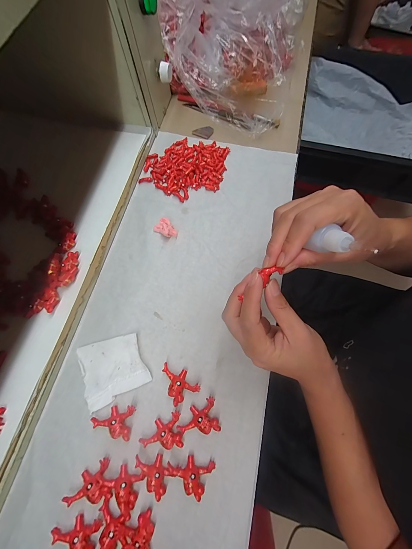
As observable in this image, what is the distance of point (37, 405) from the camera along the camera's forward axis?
266 millimetres

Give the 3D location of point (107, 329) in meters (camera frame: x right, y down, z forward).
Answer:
(-0.129, 0.071, 0.302)

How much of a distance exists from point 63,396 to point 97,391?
0.139ft

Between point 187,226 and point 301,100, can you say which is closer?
point 187,226

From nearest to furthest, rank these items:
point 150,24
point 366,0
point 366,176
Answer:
point 150,24 → point 366,176 → point 366,0

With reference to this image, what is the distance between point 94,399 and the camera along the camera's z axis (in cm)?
27.4

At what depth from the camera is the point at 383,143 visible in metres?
0.671

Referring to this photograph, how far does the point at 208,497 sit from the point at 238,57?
2.119ft

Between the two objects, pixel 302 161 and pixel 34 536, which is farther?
pixel 302 161

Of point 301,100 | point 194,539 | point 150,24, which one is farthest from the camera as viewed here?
point 301,100

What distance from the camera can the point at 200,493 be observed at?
23.7 centimetres

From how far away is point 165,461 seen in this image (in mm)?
251

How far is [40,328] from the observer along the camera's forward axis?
0.290 m

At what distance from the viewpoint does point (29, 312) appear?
11.43 inches

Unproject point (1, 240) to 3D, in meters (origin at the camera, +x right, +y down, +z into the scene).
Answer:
(-0.288, -0.048, 0.326)

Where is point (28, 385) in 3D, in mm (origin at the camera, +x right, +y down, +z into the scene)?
(-207, 129, 270)

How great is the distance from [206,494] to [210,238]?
0.969ft

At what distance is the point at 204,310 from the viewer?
30.7cm

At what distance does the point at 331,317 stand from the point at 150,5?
1.627ft

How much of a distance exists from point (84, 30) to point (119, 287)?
32.1 cm

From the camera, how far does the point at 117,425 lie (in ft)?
0.840

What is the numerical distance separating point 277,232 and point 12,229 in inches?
14.41

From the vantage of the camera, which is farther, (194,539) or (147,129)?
(147,129)
